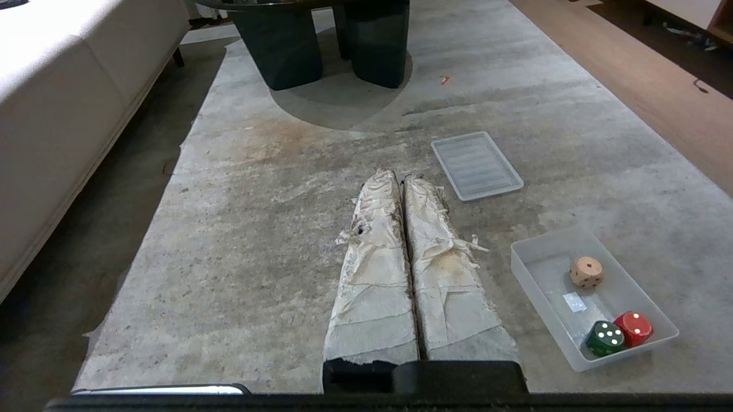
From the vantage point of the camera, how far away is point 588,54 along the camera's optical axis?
146.5 cm

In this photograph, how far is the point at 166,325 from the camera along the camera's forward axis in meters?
0.837

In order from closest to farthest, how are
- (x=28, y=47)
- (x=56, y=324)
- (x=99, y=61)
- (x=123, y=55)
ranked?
(x=56, y=324), (x=28, y=47), (x=99, y=61), (x=123, y=55)

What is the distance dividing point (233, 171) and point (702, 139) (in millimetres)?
1410

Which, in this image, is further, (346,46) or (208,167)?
(346,46)

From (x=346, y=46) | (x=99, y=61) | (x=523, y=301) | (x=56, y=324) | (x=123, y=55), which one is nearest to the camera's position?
(x=523, y=301)

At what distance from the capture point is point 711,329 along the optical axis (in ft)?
2.255

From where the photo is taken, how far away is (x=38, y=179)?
2.833 ft

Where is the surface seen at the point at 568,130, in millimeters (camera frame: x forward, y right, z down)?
(1141, 629, -242)

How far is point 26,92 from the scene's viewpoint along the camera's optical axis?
2.819ft

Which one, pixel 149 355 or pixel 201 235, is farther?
pixel 201 235

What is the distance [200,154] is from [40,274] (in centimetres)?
55.6

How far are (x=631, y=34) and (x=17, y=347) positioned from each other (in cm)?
229.5

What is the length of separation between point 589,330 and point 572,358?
8.6cm

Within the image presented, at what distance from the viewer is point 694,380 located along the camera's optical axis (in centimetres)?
63.3

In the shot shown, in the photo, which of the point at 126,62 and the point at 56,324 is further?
the point at 126,62

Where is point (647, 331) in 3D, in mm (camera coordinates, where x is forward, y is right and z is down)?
(646, 499, 221)

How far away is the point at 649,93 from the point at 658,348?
0.955 meters

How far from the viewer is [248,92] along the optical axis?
1.559 m

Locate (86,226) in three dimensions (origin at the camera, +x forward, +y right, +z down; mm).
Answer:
(1094, -839, 56)

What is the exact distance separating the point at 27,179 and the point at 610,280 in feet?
4.238

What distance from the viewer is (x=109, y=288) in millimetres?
927

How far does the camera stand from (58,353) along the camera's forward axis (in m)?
0.817
